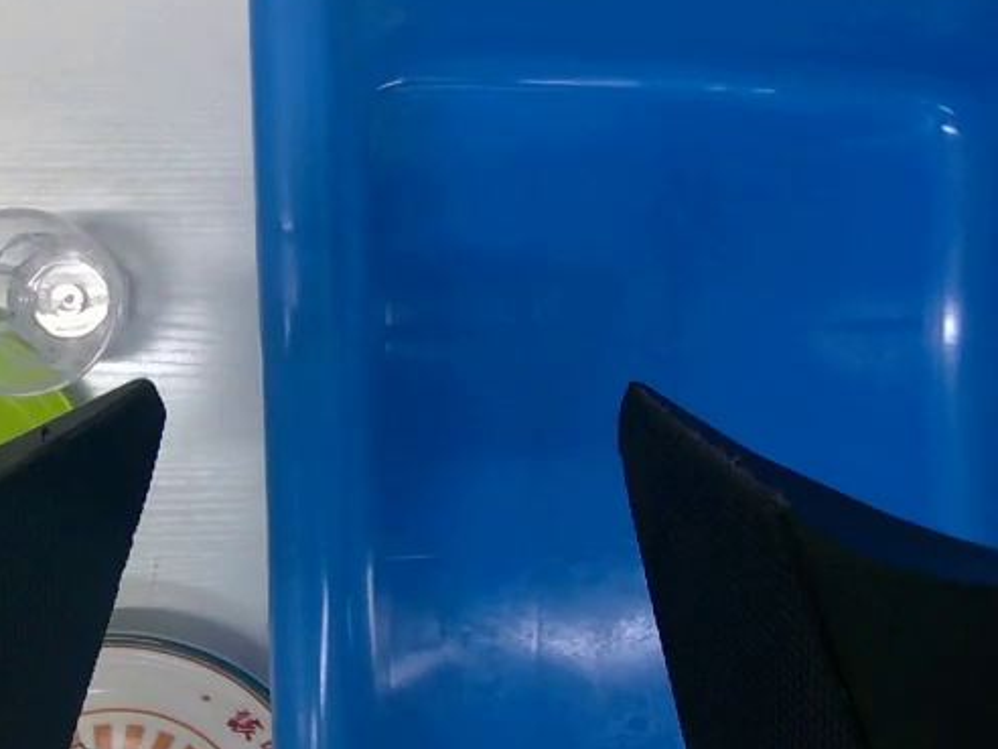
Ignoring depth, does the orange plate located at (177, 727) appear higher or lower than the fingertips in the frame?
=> lower
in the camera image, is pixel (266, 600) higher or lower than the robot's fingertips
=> lower
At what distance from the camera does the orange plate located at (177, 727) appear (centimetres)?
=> 34.2 cm
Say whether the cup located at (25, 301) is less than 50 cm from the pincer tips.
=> yes
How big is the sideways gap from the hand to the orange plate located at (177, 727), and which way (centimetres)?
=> left 9.8 cm
